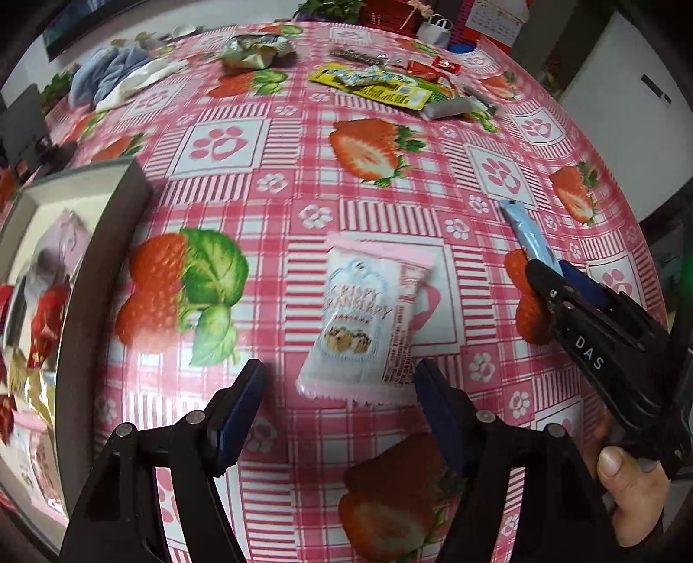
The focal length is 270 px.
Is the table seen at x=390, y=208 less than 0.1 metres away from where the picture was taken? No
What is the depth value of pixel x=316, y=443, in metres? 0.114 metres from the camera.
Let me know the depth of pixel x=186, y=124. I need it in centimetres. 17.4 centimetres or so.
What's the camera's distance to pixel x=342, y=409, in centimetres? Its depth is about 12.1 centimetres.
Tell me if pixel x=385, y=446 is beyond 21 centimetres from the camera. No
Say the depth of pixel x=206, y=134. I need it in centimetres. It's about 17.1 centimetres away.
